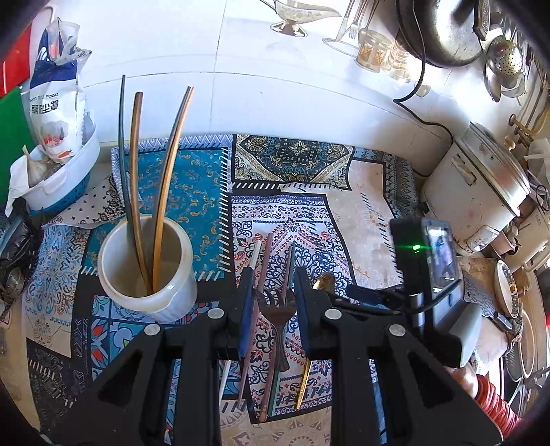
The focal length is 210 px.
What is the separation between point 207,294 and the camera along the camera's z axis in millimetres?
232

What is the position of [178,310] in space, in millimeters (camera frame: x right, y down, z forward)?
(-98, 90, 183)

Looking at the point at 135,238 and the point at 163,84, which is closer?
the point at 135,238

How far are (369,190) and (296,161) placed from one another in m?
0.177

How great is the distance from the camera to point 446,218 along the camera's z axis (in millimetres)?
355

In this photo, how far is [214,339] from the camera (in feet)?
0.225

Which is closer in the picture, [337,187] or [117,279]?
[117,279]

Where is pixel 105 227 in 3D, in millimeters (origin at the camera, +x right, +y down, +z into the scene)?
(-259, 10, 244)

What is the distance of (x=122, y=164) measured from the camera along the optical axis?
14.2 centimetres

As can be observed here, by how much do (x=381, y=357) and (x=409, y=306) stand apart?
87 millimetres

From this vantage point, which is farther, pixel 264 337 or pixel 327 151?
pixel 327 151

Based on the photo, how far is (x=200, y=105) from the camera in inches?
11.74

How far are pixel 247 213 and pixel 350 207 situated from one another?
19.1 centimetres

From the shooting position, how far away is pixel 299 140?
14.65 inches

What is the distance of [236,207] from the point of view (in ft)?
1.058

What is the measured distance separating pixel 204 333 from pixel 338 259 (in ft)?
0.861

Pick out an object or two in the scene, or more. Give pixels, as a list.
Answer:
- red ribbed sleeve (495, 405)

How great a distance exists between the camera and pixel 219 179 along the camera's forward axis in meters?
0.354
